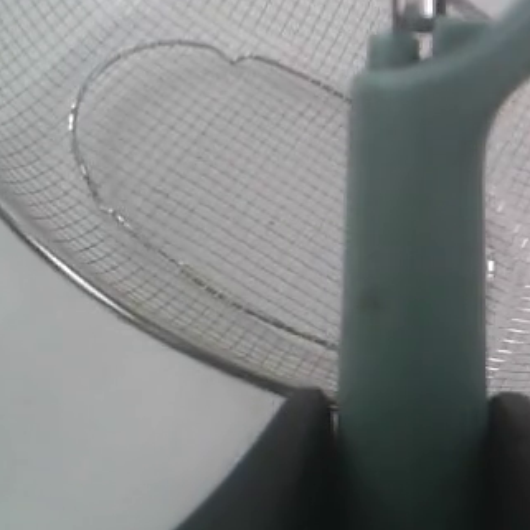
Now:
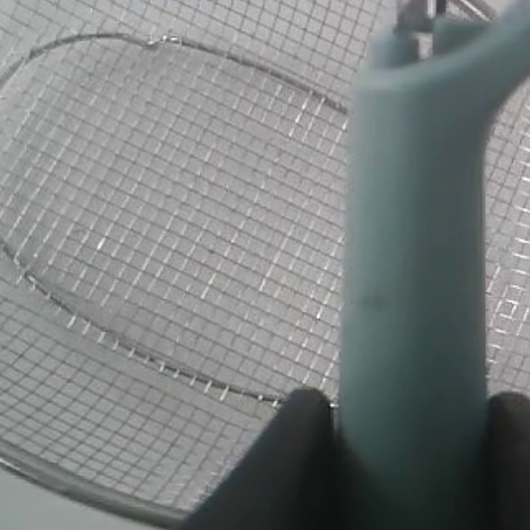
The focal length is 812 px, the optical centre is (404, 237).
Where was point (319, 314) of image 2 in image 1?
hidden
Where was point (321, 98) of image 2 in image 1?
hidden
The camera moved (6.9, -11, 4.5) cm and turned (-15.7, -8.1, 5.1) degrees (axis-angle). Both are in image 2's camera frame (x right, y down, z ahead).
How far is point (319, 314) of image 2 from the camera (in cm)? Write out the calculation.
Same point in image 1: hidden, so can't triangulate
Depth by eye ≈ 32.4 cm
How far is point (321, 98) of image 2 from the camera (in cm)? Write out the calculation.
Same point in image 1: hidden, so can't triangulate
Depth by eye ≈ 34.2 cm
